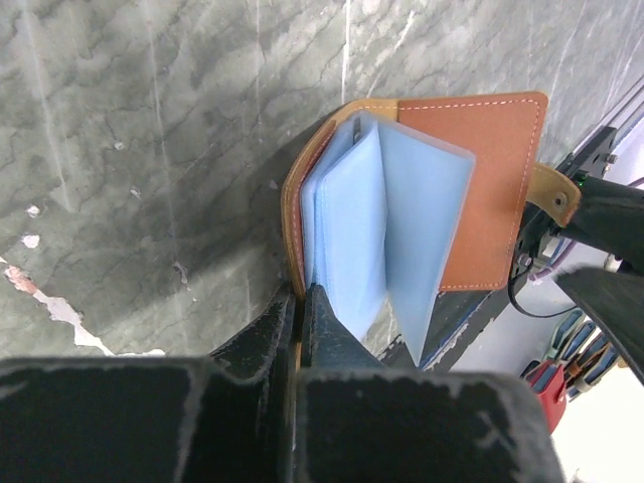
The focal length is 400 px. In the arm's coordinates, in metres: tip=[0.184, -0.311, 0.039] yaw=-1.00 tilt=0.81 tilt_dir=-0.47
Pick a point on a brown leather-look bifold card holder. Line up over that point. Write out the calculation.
Brown leather-look bifold card holder: pixel (497, 126)
Going straight down, the gripper lands at: (272, 259)
Offset right in the image ≈ 0.080 m
Offset up in the image ≈ 0.053 m
Image right, in the arm's axes = (cos(yaw), sin(yaw)) = (cos(-1.00), sin(-1.00)) = (0.540, -0.841)
Image up, in the arm's axes = (-sin(yaw), cos(yaw)) = (0.841, 0.540)
Move = offset right × image right + offset up × image up = 0.080 × (0.540, -0.841) + 0.053 × (0.841, 0.540) = (0.088, -0.039) m
New position = tip + move = (0.184, -0.311) + (0.088, -0.039) = (0.272, -0.350) m
Distance to move = √(0.088² + (-0.039)²) = 0.096 m
Already lined up (within 0.02 m)? 0.096 ≥ 0.02, so no
